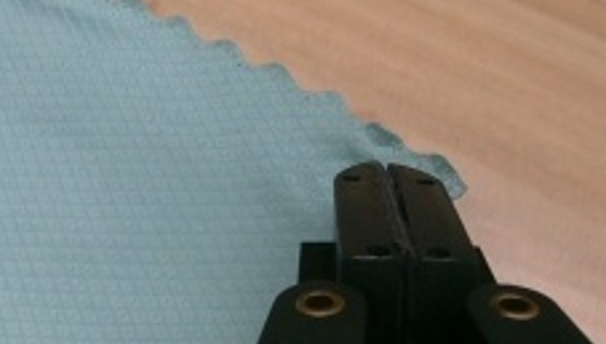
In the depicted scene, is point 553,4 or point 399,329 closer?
point 399,329

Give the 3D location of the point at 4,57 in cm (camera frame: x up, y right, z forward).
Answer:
(2.9, -7.5, 15.0)

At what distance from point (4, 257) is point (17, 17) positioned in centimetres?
6.6

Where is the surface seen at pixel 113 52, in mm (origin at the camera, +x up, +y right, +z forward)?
(30, -48, 151)

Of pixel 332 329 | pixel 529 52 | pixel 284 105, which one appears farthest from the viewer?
pixel 529 52

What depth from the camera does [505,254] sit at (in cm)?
12.9

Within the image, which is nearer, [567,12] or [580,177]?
[580,177]

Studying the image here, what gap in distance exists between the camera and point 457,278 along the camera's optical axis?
77 millimetres

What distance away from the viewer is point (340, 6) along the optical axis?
16.0cm

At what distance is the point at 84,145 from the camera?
0.458 ft

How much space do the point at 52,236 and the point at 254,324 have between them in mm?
50

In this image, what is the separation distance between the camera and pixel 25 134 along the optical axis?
0.461ft

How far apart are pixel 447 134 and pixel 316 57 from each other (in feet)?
0.129

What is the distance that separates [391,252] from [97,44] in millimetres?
107

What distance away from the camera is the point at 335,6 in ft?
0.525

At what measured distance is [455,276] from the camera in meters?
0.077

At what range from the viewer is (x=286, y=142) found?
0.406ft

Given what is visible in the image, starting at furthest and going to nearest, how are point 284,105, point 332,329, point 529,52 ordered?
point 529,52 > point 284,105 > point 332,329

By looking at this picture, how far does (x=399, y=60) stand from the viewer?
15.2 cm

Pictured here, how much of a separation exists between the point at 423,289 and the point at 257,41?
0.314ft

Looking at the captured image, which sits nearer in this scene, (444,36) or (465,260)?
(465,260)

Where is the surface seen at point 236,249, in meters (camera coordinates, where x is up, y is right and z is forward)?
(-0.016, -0.014, 0.124)
